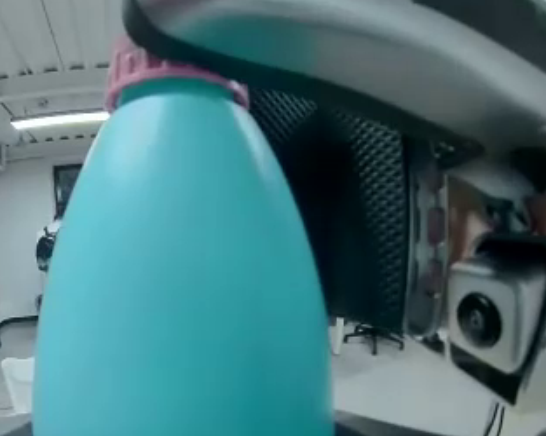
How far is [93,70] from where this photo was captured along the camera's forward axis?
84.41 inches

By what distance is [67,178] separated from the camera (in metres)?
3.740

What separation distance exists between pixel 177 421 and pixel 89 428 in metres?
0.020

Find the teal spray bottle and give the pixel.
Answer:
(178, 276)

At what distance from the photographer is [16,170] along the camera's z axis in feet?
10.099

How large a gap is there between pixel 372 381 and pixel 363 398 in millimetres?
315

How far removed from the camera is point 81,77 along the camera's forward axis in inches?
81.77

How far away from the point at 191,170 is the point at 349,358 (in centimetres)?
306.9

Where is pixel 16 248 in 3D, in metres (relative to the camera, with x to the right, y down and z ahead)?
(-4.056, 0.267, 2.939)

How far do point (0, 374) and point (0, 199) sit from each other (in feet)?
9.926

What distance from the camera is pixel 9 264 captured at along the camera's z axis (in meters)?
2.822

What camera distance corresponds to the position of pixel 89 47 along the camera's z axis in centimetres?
187.7

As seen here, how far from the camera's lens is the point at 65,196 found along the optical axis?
369.0 centimetres

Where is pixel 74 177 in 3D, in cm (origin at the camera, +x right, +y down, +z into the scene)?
(-336.0, -91.7, 382.9)

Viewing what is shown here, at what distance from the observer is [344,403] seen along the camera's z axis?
185.6cm
